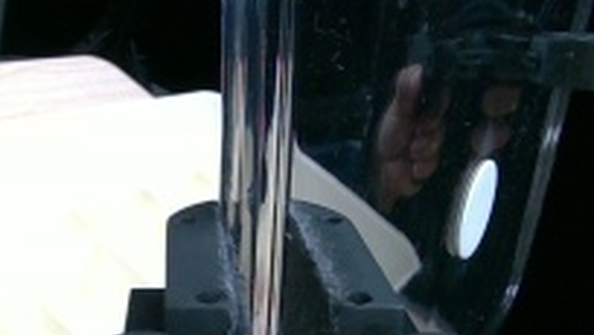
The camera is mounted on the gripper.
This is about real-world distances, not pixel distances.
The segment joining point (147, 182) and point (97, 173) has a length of 3 cm.
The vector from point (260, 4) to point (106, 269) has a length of 26 cm.
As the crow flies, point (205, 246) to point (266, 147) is 2 cm.
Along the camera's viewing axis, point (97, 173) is 37 cm out.
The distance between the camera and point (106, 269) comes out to 31 cm.
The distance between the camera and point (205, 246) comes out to 9 cm.
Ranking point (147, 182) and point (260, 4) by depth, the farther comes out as point (147, 182).
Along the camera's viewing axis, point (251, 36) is 8 cm out.
